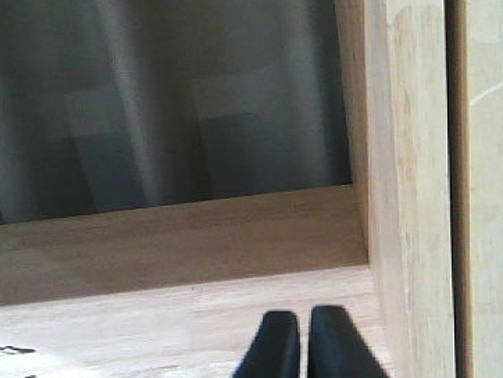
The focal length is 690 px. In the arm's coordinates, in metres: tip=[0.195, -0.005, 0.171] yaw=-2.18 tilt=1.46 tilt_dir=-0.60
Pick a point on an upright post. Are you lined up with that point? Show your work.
Upright post: at (410, 157)
Spot straight below the gripper: below the image
Gap right in the image: about 0.034 m
Gap up in the image: about 0.114 m
Image right, in the arm's axes = (cos(yaw), sin(yaw)) = (cos(-2.18), sin(-2.18)) = (-0.572, -0.820)
Image up, in the arm's axes = (-sin(yaw), cos(yaw)) = (0.820, -0.572)
Move = gap right * image right + gap up * image up = 0.034 * (-0.572, -0.820) + 0.114 * (0.820, -0.572) = (0.074, -0.093) m
Goal = tip + move = (0.195, -0.005) + (0.074, -0.093) = (0.269, -0.098) m
Distance to move = sqrt(0.074^2 + (-0.093)^2) = 0.119 m
Lined up (within 0.02 m)? 0.119 >= 0.02, so no
